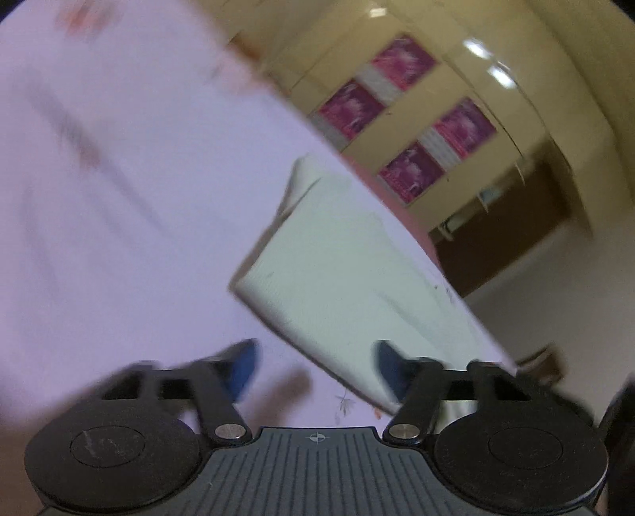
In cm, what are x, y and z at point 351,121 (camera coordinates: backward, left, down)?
(-228.2, -29.2, -131.1)

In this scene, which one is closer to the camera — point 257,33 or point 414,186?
point 257,33

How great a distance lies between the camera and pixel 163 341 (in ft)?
0.350

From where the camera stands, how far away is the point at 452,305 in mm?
489

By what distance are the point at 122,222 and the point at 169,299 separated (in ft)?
0.147

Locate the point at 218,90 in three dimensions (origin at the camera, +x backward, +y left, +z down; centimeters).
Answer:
(-26.8, 10.9, -20.4)

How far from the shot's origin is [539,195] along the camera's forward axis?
2574 millimetres

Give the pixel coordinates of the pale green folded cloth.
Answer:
(337, 278)

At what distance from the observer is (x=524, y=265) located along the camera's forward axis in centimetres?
298.2

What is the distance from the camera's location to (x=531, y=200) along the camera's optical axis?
103.67 inches

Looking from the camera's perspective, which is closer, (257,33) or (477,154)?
(257,33)

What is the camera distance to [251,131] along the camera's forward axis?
27.1 centimetres

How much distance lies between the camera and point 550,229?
2744mm

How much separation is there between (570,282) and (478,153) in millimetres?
1696

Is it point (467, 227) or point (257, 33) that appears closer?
point (257, 33)

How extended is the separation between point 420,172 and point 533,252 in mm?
1943

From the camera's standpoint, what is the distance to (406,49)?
72.18 inches

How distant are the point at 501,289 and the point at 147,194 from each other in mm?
3766
